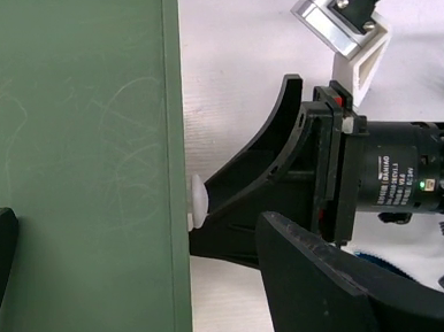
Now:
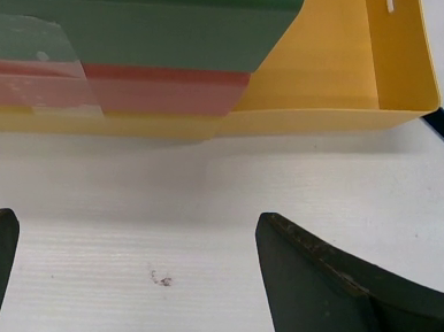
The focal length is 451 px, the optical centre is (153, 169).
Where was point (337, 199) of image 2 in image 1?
out of view
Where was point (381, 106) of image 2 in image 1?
hidden
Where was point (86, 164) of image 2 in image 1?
out of view
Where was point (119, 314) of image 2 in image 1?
out of view
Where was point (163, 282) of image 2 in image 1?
out of view
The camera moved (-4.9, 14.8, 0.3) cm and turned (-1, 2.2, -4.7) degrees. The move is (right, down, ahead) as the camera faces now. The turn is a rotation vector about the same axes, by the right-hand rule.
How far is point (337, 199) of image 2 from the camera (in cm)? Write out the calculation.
Match in image 1: out of view, so can't triangulate
Estimated depth ≈ 34.2 cm
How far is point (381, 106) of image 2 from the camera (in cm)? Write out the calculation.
Match in image 1: hidden, so can't triangulate
Estimated depth ≈ 35.0 cm
